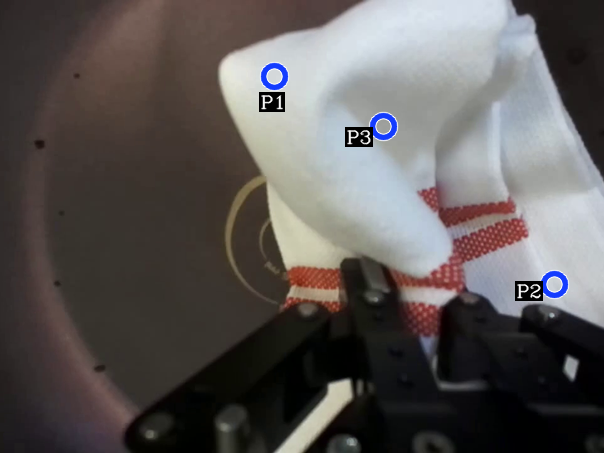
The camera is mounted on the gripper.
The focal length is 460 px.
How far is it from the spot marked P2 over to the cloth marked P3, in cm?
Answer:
They're about 8.7 centimetres apart.
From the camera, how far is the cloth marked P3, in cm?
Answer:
13.2 centimetres.
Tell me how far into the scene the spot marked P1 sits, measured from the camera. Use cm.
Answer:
It's about 11.8 centimetres away.
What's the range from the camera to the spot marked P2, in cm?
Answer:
That's 16.1 centimetres.
